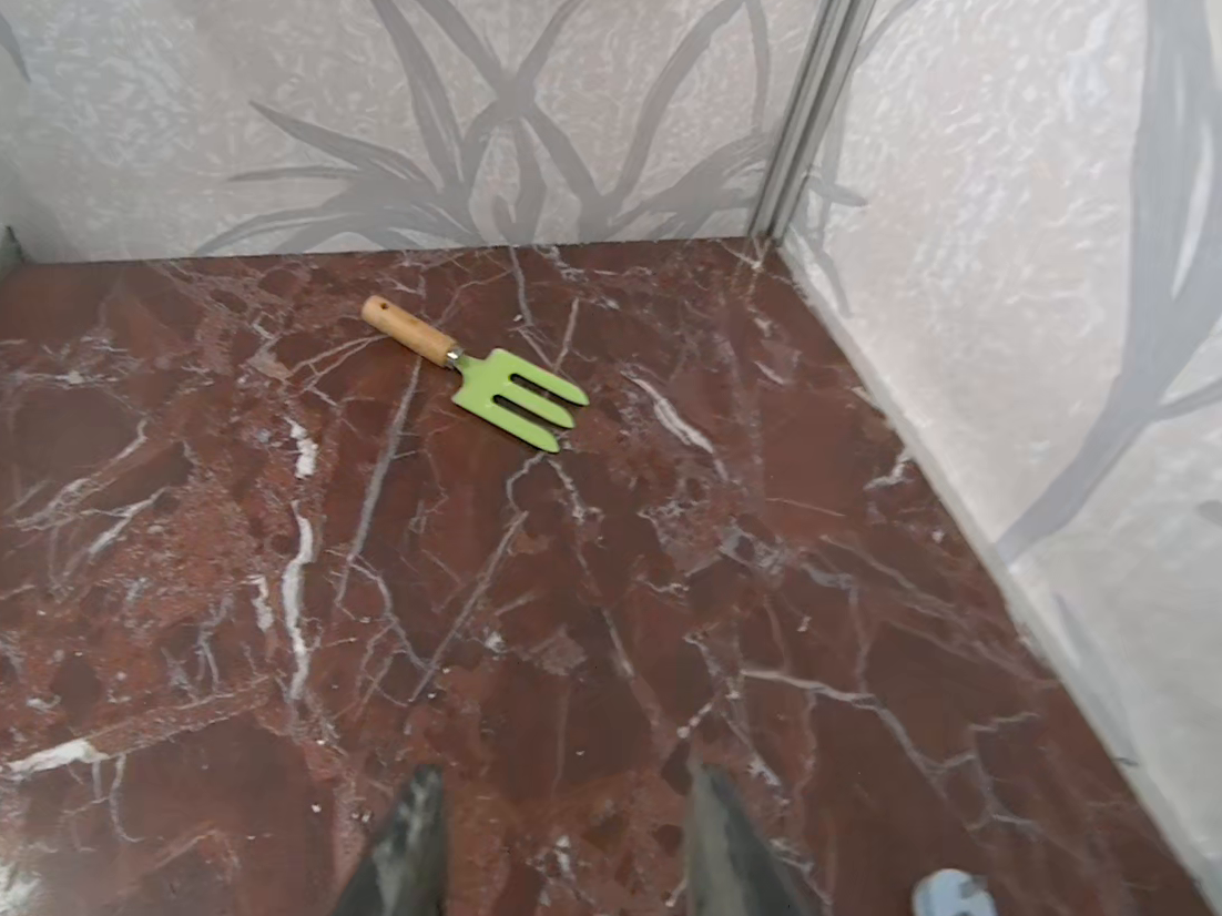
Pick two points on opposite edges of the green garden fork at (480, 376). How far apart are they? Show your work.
Actual size ~ 18.8 cm
Endpoints: (361, 314), (572, 424)
Apparent size = sqrt((572 - 361)**2 + (424 - 314)**2) = 238 px
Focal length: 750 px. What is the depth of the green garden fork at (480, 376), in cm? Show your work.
Depth = focal length * actual size / apparent size = 750 * 18.8 / 238 = 59.2 cm
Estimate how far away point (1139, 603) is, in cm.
47.4
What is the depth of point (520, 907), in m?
0.366
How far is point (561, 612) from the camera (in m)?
0.472
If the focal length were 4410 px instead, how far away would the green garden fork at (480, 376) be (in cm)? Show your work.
Depth = focal length * actual size / apparent size = 4410 * 18.8 / 238 = 348.4 cm
